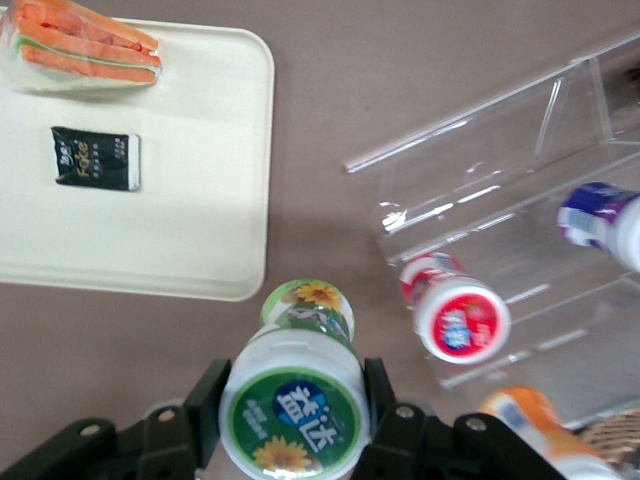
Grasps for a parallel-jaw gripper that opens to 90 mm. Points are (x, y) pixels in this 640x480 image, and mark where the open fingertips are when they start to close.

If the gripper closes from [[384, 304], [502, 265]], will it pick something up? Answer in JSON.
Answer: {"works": true}

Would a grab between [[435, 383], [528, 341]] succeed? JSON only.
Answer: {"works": false, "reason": "misses"}

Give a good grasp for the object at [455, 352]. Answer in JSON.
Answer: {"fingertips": [[405, 338], [496, 274]]}

